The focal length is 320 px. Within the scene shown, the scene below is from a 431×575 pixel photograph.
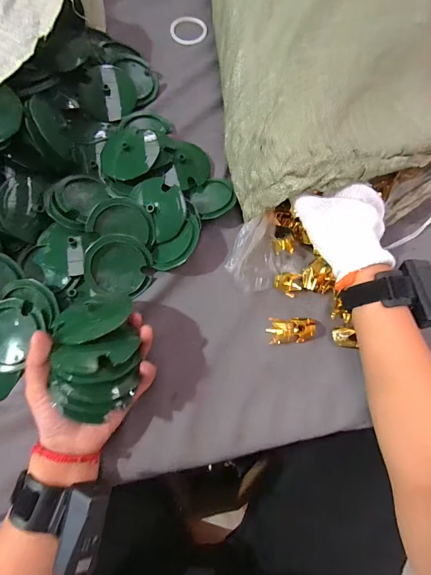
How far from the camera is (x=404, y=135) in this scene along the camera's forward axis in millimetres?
343

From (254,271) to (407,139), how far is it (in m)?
0.217

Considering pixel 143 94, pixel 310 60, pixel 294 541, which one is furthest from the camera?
pixel 143 94

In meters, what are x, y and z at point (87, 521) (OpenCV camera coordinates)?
(-0.102, 0.186, 0.252)

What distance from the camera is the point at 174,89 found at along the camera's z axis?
46.6 cm

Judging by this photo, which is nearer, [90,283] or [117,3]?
[90,283]

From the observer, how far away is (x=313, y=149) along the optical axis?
1.076ft

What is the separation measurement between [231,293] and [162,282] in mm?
83

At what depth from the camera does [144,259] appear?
0.369 m

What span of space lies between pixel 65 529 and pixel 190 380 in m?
0.162

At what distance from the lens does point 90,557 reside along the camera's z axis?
10.09 inches

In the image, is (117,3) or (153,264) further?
(117,3)

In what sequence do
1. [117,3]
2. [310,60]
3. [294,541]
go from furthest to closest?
[117,3], [294,541], [310,60]

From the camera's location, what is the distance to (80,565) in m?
0.252

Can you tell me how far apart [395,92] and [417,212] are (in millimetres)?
150

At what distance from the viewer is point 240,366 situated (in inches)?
13.93

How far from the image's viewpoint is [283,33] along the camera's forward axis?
346 millimetres

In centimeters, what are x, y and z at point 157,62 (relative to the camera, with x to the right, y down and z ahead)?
(-8.8, -34.4, 48.5)

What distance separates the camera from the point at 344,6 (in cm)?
33.9

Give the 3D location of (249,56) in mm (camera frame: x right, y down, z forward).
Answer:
(38, -259, 355)

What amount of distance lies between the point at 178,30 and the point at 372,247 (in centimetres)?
47.0

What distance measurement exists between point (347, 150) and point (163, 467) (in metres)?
0.380

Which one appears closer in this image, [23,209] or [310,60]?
[310,60]
